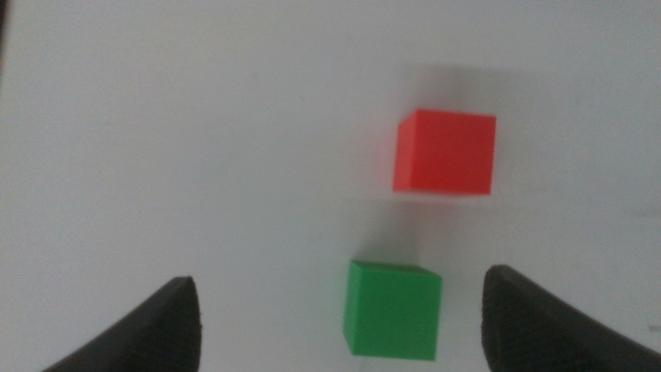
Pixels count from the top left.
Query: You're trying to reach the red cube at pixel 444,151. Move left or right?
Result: right
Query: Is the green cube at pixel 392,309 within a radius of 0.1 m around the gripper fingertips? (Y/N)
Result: N
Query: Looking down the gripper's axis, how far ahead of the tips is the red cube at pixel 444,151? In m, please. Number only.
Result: 0.170
